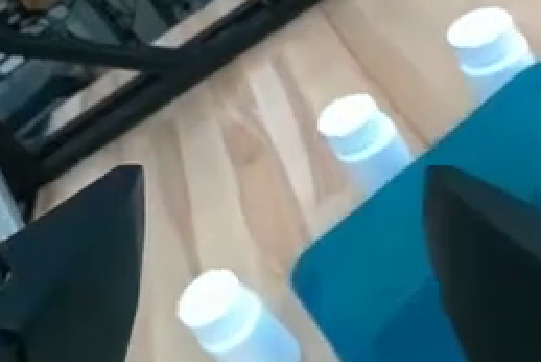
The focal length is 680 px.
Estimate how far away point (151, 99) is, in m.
0.752
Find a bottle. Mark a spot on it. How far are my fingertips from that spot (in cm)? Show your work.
Where the fingertips would meet: pixel (299, 203), depth ≈ 10.9 cm
Bottle: pixel (245, 337), depth ≈ 36.4 cm
Forward = object depth - fingertip depth = 36.4 - 10.9 = 25.5 cm
Right of the fingertips ≈ -0.4 cm
Down from the fingertips ≈ 11.6 cm
Distance = √(forward² + right² + down²) = √(25.5² + (-0.4)² + 11.6²) = 28.0 cm
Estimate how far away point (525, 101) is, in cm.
36.5
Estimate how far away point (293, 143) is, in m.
0.561
